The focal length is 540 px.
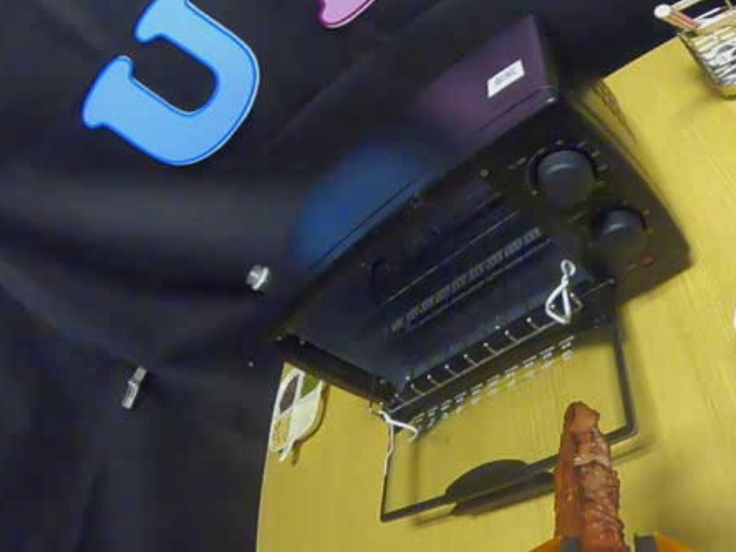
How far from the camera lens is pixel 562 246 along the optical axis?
0.348 meters

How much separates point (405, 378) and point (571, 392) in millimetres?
185

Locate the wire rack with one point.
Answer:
[471, 335]

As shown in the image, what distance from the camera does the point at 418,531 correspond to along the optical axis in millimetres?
429

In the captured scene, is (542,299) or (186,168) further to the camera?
(186,168)

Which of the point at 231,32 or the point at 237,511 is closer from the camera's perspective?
the point at 231,32

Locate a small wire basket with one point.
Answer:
[733, 45]

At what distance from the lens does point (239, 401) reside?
1.250m

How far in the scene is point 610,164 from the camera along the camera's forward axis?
29.5 cm

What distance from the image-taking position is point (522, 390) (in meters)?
0.416

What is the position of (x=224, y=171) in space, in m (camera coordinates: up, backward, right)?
(0.209, -0.944, -0.271)

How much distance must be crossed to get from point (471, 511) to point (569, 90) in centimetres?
35.7

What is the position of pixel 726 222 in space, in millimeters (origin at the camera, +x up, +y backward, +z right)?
(53, -344, 265)

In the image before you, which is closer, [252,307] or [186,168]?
[186,168]

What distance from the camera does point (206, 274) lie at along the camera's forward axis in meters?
1.068

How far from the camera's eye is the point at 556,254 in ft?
1.457

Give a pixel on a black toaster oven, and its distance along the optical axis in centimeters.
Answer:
(496, 236), 50.0 centimeters

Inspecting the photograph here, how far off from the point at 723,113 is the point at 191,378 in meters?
1.190

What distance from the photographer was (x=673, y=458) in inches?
10.59

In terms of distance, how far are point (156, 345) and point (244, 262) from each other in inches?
13.57
